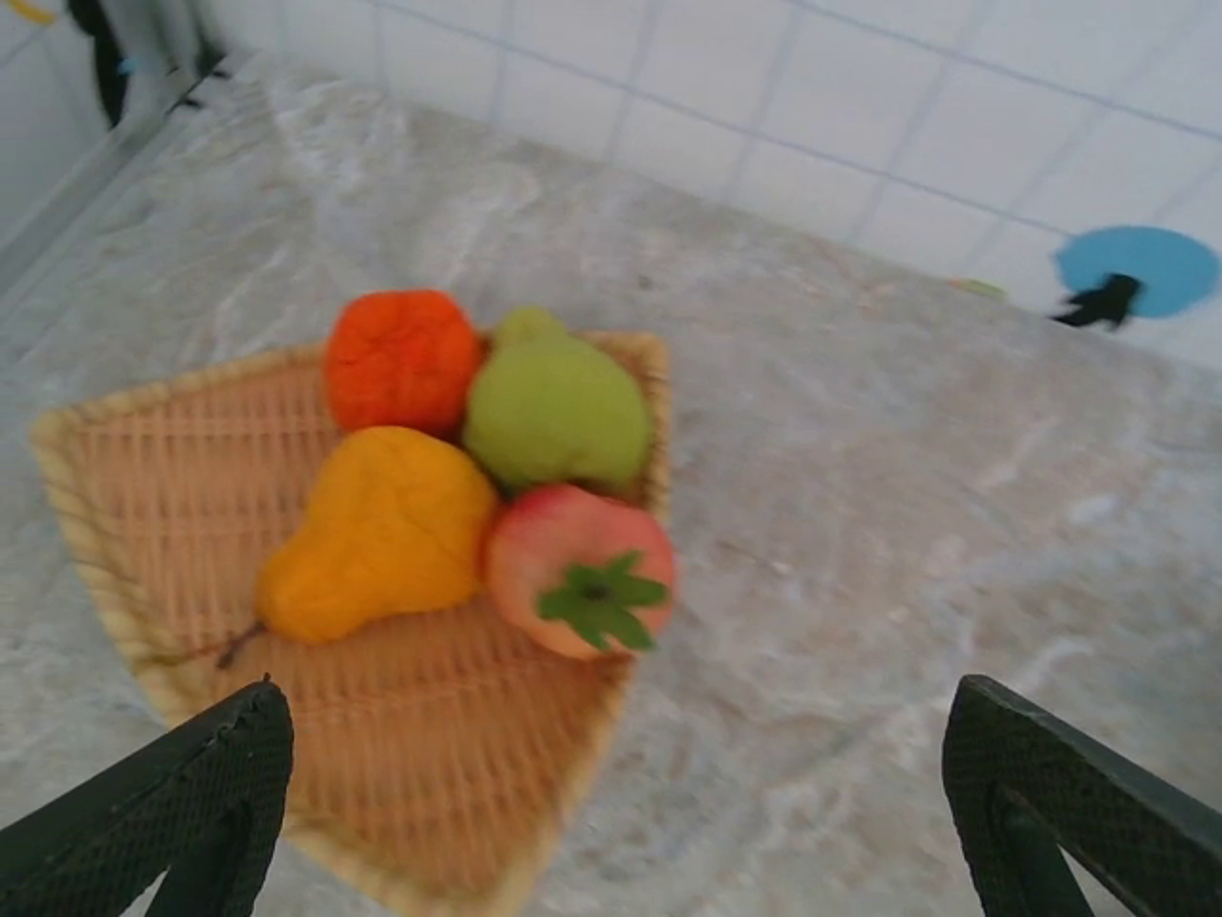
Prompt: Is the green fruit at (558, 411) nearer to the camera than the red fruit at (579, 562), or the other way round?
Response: red fruit

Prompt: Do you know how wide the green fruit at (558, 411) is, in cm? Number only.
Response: 6.5

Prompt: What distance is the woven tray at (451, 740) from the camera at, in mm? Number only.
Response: 242

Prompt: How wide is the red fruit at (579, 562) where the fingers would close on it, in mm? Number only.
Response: 60

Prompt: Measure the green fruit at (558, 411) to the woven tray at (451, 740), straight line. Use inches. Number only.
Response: 4.4

